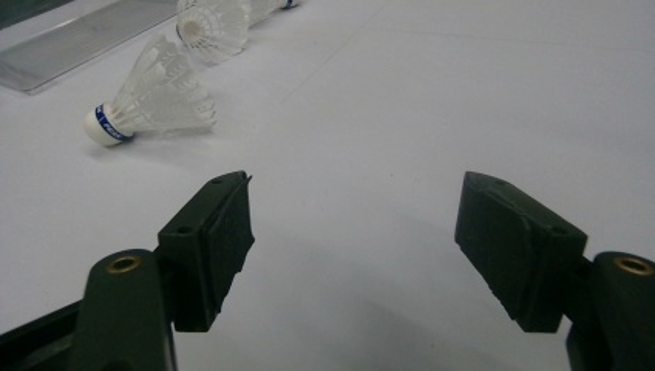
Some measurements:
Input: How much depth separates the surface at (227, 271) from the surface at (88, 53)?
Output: 276 millimetres, approximately.
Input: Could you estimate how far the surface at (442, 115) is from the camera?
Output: The depth is 208 millimetres.
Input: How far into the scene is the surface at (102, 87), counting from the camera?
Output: It's about 294 millimetres away.
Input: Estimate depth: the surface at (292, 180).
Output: Close to 183 millimetres.
